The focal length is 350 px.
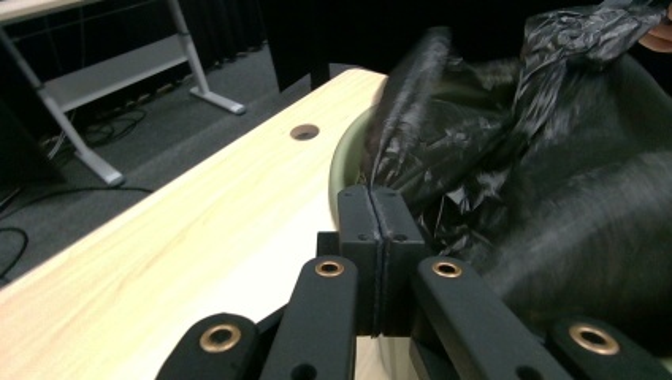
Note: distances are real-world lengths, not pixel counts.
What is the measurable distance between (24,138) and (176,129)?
699 millimetres

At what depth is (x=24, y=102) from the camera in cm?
172.1

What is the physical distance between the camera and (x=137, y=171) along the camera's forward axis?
164.8 cm

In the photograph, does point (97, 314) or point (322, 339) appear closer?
point (322, 339)

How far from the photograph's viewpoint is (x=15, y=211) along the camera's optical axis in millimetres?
1535

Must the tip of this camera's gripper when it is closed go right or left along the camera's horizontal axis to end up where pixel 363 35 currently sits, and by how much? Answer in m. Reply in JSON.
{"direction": "right", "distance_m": 0.122}

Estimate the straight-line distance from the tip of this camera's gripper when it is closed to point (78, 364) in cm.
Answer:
36.4

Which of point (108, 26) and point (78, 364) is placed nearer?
point (78, 364)

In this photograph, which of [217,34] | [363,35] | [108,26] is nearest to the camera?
[363,35]

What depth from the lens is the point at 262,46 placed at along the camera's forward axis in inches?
105.94

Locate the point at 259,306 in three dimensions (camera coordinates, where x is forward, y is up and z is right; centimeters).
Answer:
(35.3, -12.0, -7.9)

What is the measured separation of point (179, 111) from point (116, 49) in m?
0.474

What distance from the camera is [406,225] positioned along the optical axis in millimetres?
86

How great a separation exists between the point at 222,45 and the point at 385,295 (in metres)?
2.745

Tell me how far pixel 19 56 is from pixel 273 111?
3.636ft

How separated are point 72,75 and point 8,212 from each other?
2.302 ft

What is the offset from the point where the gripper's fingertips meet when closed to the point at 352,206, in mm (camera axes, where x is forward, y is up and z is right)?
(-15, 3, -5)

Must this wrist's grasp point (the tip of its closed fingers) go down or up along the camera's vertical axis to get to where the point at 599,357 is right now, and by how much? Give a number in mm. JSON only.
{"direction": "down", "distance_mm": 18}

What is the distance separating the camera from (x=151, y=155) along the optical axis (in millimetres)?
1734

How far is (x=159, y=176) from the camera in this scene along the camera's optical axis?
5.266ft

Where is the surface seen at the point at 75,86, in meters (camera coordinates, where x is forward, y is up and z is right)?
(1.667, 0.509, -1.275)

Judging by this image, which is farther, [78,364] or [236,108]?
[236,108]

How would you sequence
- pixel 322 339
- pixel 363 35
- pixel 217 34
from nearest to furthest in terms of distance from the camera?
pixel 322 339 < pixel 363 35 < pixel 217 34

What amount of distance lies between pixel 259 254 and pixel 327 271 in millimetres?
346

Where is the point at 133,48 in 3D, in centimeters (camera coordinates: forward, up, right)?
(201.3, 83.9, -119.3)

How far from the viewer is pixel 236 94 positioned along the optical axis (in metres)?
2.143

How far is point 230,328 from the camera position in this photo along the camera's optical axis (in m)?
0.058
